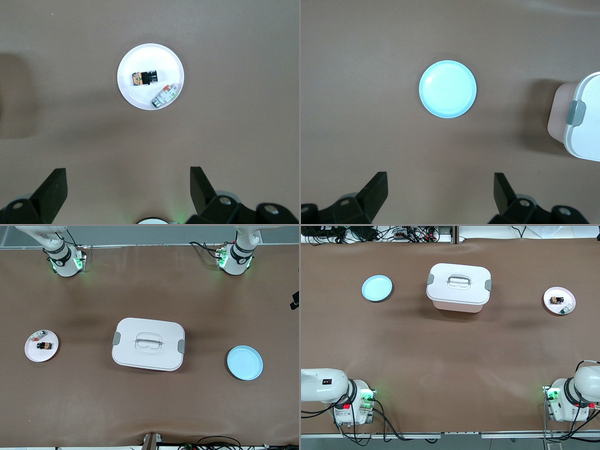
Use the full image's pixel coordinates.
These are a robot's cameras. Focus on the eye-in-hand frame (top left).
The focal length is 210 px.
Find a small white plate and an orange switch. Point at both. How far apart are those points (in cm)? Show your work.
Small white plate: pixel (147, 56), depth ≈ 58.2 cm
Orange switch: pixel (146, 77), depth ≈ 56.6 cm
Offset across the image ≈ 5.9 cm
Depth offset = 58.2 − 56.6 = 1.6 cm
Straight-line distance = √(offset across the image² + depth offset²) = √(5.9² + 1.6²) = 6.1 cm
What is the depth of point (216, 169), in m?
0.65
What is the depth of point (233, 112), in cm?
61.1
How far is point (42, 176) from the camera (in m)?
0.66
